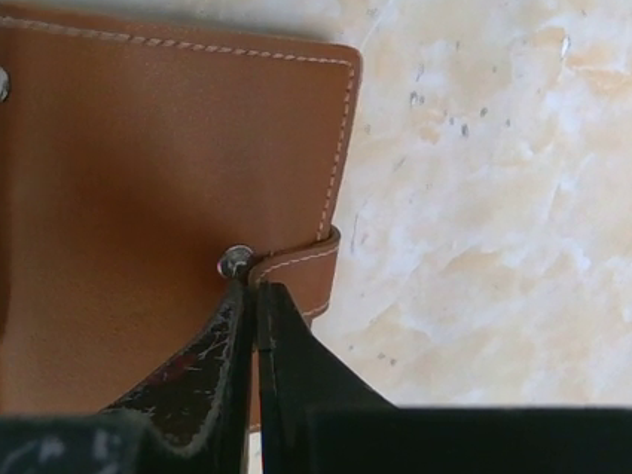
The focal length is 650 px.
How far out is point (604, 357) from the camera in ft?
0.856

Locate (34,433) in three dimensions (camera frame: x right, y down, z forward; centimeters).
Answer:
(-1.4, 1.0, 3.3)

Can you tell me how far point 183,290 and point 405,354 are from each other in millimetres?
87

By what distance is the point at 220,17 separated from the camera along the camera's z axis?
0.469 ft

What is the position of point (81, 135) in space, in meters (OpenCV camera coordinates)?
(-0.050, -0.021, 0.132)

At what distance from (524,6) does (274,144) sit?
0.277 feet

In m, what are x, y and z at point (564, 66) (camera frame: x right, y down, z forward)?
(0.074, -0.051, 0.193)

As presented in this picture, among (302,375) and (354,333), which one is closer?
(302,375)

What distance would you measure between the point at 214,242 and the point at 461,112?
0.265ft

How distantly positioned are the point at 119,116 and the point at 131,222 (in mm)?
24

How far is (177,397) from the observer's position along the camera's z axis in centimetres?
8.2

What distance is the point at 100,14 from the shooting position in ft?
0.431

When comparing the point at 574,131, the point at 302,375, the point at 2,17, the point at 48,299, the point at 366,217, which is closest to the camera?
the point at 302,375

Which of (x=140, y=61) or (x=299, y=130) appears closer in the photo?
(x=140, y=61)

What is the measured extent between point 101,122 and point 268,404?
0.077 meters

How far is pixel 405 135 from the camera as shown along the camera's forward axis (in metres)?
0.178

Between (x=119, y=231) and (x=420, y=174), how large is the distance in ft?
0.285

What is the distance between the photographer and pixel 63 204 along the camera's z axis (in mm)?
136

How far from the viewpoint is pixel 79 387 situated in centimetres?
15.4

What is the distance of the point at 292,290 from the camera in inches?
6.55

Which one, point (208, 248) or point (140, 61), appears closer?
point (140, 61)

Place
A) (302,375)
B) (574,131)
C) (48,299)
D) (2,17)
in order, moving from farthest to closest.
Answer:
(574,131), (48,299), (2,17), (302,375)

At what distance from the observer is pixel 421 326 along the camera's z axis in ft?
0.689
